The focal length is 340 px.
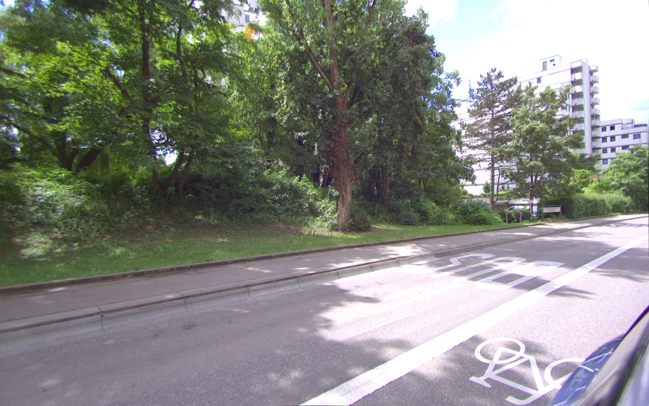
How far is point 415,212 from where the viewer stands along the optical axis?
66.0ft

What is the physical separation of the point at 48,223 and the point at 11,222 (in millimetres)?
815

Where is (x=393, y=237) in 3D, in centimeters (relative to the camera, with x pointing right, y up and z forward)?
(244, -122, 1121)

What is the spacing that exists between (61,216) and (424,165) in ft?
63.2

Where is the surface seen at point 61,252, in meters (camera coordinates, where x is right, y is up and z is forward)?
(-6.56, -1.30, 8.51)

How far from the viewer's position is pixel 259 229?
1252 cm

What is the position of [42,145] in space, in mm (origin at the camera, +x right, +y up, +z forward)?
(-14895, 2773, 18010)

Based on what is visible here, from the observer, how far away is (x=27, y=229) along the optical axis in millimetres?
9367

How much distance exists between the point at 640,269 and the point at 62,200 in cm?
1598

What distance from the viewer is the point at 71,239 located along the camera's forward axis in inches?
369

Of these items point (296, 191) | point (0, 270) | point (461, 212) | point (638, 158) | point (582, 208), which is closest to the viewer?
point (0, 270)

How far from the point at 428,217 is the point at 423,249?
12573 mm

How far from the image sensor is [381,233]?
40.9 feet

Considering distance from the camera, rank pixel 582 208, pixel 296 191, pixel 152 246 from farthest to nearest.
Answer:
pixel 582 208
pixel 296 191
pixel 152 246

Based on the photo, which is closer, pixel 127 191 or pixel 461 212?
pixel 127 191

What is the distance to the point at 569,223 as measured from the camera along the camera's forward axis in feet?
64.6

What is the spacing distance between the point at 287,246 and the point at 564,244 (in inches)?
368

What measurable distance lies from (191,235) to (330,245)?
15.5 ft

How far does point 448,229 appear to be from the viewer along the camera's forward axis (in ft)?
45.8

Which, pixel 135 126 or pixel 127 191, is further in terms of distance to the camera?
pixel 127 191

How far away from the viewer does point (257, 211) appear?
14.1 meters

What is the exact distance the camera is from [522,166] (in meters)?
23.9

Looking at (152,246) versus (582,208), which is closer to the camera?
(152,246)
